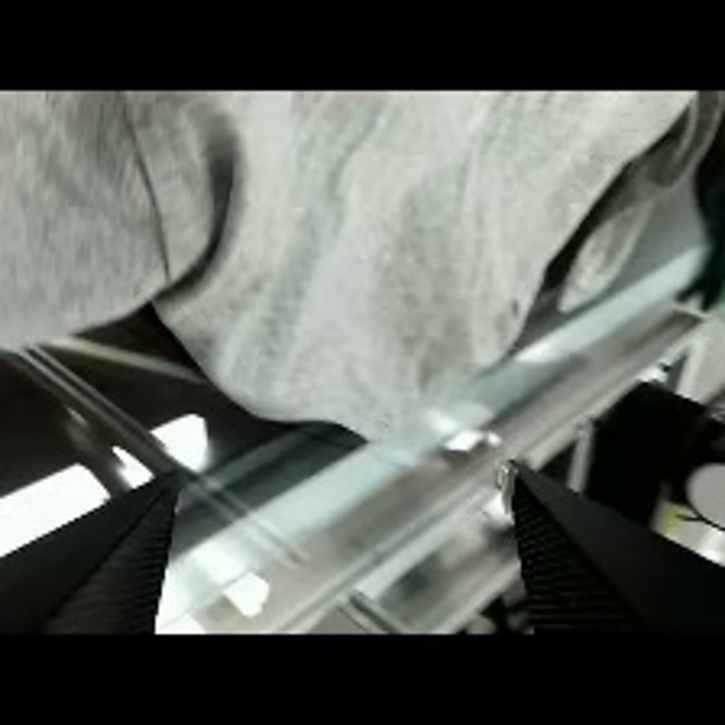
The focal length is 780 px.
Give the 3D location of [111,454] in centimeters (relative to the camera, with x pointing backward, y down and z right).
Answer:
(-32.5, 3.3, -9.4)

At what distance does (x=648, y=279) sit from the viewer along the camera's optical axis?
0.673 m

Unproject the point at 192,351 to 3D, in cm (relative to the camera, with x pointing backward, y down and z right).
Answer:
(-33.0, -1.0, -6.2)

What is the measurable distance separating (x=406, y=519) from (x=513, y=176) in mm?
236

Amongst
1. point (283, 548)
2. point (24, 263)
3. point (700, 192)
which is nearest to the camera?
point (24, 263)

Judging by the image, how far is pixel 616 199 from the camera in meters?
0.577

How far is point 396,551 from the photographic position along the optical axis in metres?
0.525

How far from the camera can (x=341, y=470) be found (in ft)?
1.485

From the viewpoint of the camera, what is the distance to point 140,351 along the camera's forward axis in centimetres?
31.7

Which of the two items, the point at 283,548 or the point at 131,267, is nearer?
the point at 131,267

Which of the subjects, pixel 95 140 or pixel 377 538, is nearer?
pixel 95 140

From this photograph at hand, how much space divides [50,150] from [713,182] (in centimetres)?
62.9

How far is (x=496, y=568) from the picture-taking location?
0.675 m

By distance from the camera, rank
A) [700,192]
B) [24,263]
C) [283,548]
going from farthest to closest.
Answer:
[700,192] > [283,548] > [24,263]

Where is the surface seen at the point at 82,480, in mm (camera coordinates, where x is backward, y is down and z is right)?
(-318, 43, -104)

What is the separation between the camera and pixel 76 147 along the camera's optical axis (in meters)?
0.257

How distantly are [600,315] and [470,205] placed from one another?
24.3cm

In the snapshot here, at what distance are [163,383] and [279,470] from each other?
10.2 cm

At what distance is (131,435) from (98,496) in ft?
0.095

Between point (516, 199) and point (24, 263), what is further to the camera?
point (516, 199)

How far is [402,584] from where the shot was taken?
55.0cm

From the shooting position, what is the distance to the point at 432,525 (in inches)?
21.48

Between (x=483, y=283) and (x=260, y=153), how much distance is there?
20.3 centimetres
